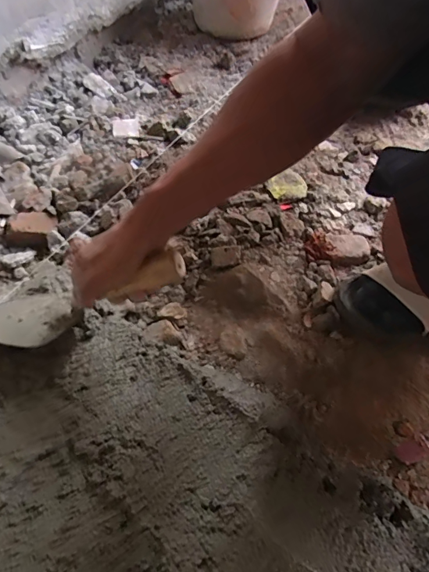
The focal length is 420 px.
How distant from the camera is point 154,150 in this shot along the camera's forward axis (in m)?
0.749

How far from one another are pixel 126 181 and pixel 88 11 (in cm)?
43.7

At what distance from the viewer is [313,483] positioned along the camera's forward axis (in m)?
0.453

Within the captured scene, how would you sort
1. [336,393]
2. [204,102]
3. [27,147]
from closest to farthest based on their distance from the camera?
[336,393]
[27,147]
[204,102]

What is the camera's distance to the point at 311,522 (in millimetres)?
429

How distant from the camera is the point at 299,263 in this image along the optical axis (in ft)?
2.075

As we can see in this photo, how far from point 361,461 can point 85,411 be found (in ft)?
1.018

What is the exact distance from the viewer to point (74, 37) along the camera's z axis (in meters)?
0.841

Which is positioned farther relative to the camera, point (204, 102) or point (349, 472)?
point (204, 102)

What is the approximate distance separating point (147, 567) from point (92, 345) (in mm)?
238

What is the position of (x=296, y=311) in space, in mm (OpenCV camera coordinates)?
(108, 33, 584)

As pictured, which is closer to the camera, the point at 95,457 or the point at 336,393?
the point at 95,457

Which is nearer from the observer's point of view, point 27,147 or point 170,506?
point 170,506

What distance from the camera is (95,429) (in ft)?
1.483

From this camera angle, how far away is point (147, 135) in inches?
30.54

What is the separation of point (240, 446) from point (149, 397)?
0.369 feet

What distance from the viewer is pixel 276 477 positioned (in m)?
0.452

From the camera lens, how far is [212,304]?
59.1 cm

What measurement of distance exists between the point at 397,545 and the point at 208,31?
106.4 cm

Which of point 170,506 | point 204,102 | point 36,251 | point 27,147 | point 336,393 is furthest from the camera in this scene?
point 204,102

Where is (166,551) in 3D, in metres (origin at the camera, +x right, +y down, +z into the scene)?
(-0.047, 0.252, 0.404)

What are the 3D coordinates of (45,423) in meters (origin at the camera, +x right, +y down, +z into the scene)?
(-0.188, 0.152, 0.454)

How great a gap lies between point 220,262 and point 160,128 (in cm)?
33.2
